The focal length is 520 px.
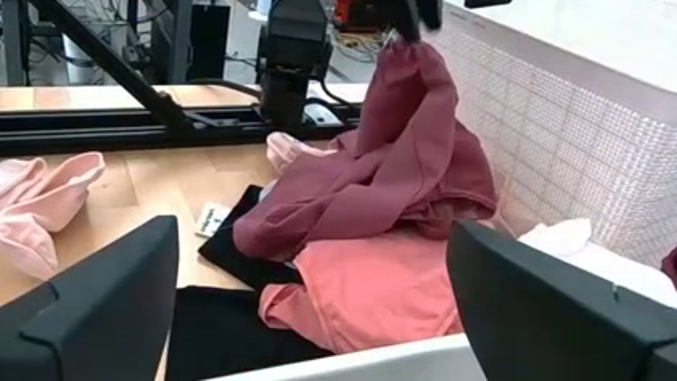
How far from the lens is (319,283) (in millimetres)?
362

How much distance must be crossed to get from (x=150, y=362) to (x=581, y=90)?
1.419ft

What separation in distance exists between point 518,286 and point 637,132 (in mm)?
378

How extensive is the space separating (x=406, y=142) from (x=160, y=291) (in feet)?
1.105

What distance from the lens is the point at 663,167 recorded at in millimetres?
414

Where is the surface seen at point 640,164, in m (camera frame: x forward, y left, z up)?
(0.419, -0.221, 0.020)

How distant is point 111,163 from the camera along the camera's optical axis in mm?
538

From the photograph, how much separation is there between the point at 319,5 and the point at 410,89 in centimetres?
23.9

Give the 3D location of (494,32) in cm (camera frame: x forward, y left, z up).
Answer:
(50.2, -14.3, 14.7)

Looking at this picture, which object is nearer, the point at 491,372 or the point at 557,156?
the point at 491,372

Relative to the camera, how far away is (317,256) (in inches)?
15.15

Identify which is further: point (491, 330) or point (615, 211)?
point (615, 211)

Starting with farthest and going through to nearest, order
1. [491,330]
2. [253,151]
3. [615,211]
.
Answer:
[253,151] → [615,211] → [491,330]

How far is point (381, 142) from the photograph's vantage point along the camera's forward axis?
440 millimetres

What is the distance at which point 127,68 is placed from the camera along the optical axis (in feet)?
1.699

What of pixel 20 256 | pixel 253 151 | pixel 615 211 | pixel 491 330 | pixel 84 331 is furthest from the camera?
pixel 253 151

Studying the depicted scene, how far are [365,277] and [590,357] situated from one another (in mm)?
299

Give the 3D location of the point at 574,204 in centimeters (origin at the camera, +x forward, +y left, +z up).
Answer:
(48.3, -20.1, -1.1)

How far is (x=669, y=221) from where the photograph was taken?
0.468m

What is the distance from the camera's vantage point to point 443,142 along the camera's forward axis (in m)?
0.404

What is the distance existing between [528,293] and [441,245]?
1.100ft

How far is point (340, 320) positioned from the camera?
0.338 metres

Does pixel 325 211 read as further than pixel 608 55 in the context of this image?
No
